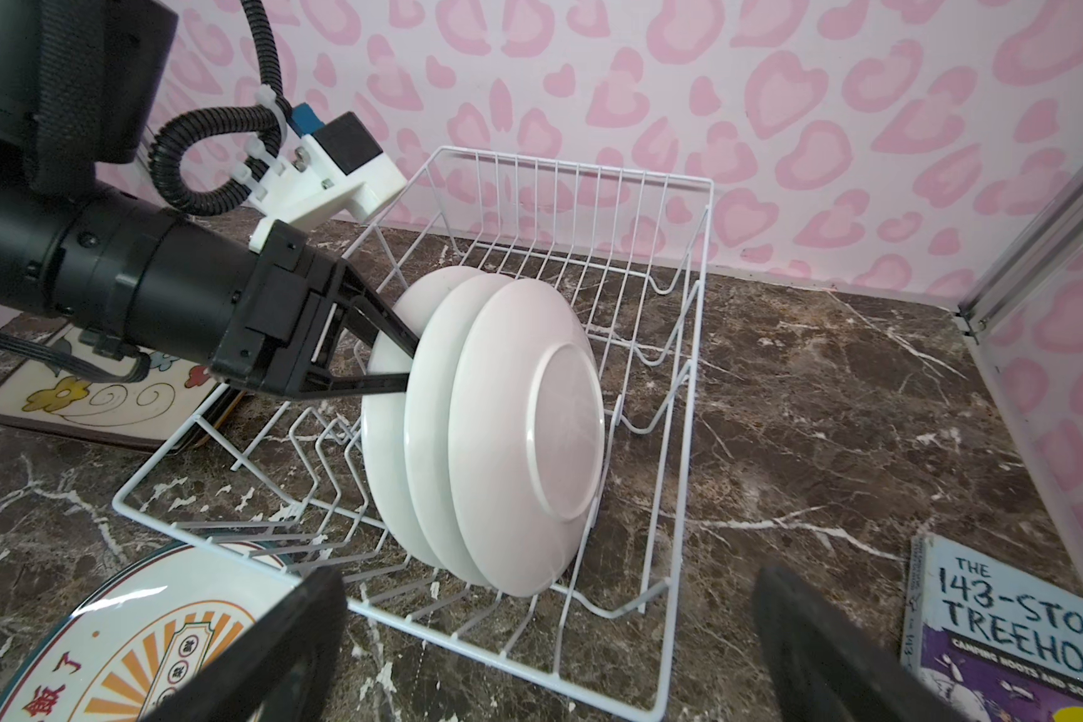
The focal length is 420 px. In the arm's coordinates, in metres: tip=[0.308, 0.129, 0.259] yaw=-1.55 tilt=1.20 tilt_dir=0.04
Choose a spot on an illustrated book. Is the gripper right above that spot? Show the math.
Illustrated book: at (1022, 620)
Spot straight below the gripper: (559, 695)
Gap right in the image ≈ 0.312 m
Gap up in the image ≈ 0.033 m
Image right, in the arm's axes = (cos(yaw), sin(yaw)) = (cos(-1.55), sin(-1.55)) = (0.021, -1.000)
Image up, in the arm's axes = (-sin(yaw), cos(yaw)) = (1.000, 0.021)
Move = gap right * image right + gap up * image up = 0.312 * (0.021, -1.000) + 0.033 * (1.000, 0.021) = (0.040, -0.311) m
Goal = tip + move = (0.308, 0.129) + (0.040, -0.311) = (0.348, -0.182) m
Distance to move = sqrt(0.040^2 + (-0.311)^2) = 0.314 m
Lined up (within 0.02 m)? 0.314 >= 0.02, so no
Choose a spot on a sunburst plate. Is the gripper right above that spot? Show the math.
Sunburst plate: at (138, 641)
Spot straight below the gripper: (559, 695)
Gap right in the image ≈ -0.297 m
Gap up in the image ≈ 0.030 m
Image right, in the arm's axes = (cos(yaw), sin(yaw)) = (cos(-1.55), sin(-1.55)) = (0.021, -1.000)
Image up, in the arm's axes = (-sin(yaw), cos(yaw)) = (1.000, 0.021)
Move = gap right * image right + gap up * image up = -0.297 * (0.021, -1.000) + 0.030 * (1.000, 0.021) = (0.024, 0.298) m
Goal = tip + move = (0.308, 0.129) + (0.024, 0.298) = (0.332, 0.427) m
Distance to move = sqrt(0.024^2 + 0.298^2) = 0.299 m
Lined up (within 0.02 m)? 0.299 >= 0.02, so no
